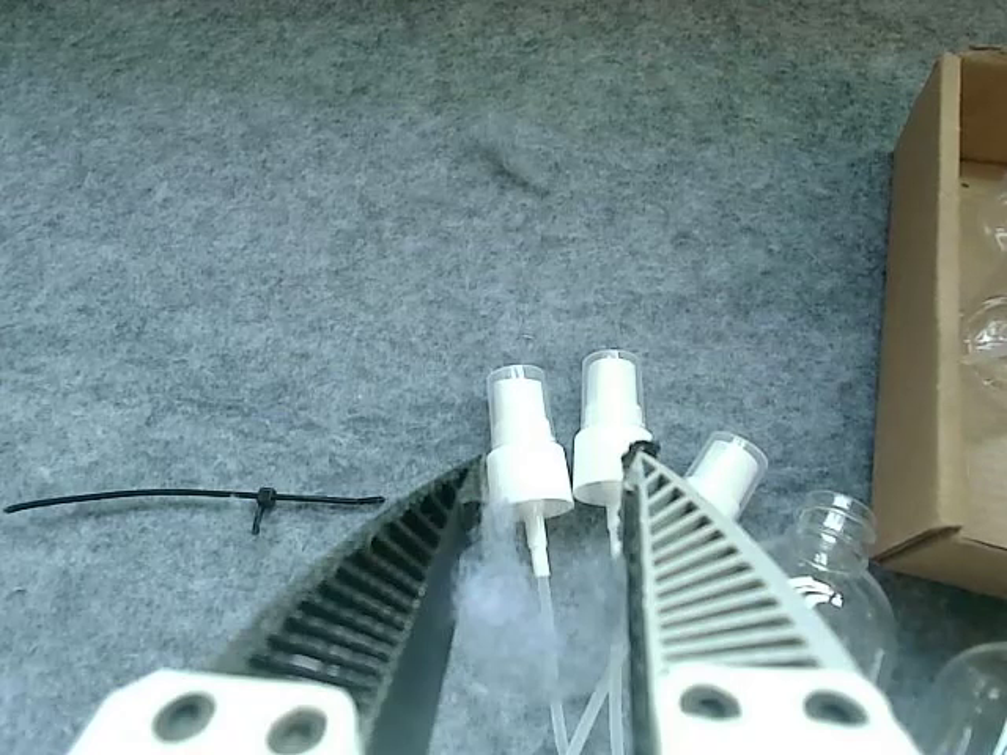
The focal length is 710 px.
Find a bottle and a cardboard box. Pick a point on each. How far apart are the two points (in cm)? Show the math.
Bottle: pixel (823, 549), depth ≈ 17.1 cm
Cardboard box: pixel (941, 423), depth ≈ 16.4 cm
Offset across the image ≈ 3.9 cm
Depth offset = 17.1 - 16.4 = 0.7 cm
Straight-line distance = √(offset across the image² + depth offset²) = √(3.9² + 0.7²) = 4.0 cm
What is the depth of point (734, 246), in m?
0.236
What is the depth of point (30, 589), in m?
0.202
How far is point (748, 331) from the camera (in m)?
0.222
